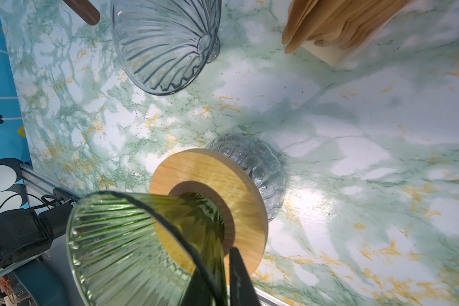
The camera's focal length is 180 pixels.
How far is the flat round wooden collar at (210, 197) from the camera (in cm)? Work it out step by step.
Physical span ≈ 8.8 cm
Endpoints: (173, 154), (262, 257)
Span in the image = √((262 - 173)² + (257 - 154)²) = 136 px
Depth = focal length × physical span / span in the image = 180 × 8.8 / 136 = 11.6 cm
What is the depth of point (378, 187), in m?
0.168
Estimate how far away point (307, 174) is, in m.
0.193
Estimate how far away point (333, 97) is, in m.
0.169
